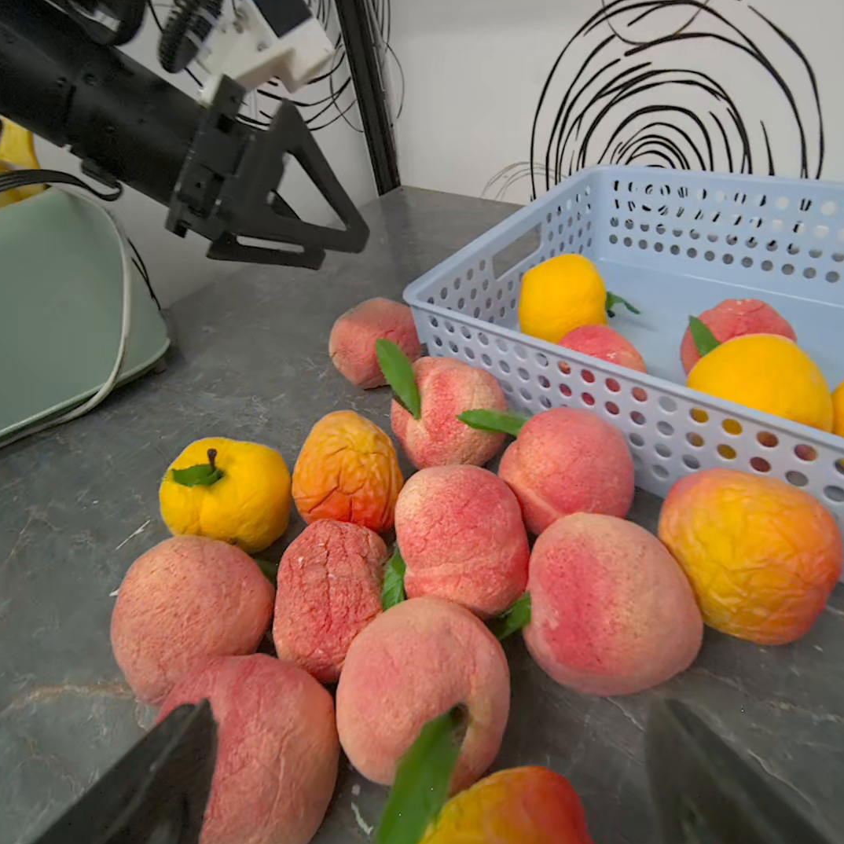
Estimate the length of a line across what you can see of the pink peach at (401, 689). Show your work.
Physical size ≈ 6.5 cm
Edges: (338, 682), (509, 702)
Size in the image = sqrt((509 - 338)^2 + (702 - 682)^2) = 172 px
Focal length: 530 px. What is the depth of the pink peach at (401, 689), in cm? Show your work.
Depth = focal length * physical size / size in the image = 530 * 6.5 / 172 = 20.0 cm
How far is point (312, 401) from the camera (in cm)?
44.1
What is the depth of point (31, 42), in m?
0.25
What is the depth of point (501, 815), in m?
0.15
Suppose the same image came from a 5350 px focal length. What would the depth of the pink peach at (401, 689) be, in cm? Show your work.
Depth = focal length * physical size / size in the image = 5350 * 6.5 / 172 = 202.2 cm
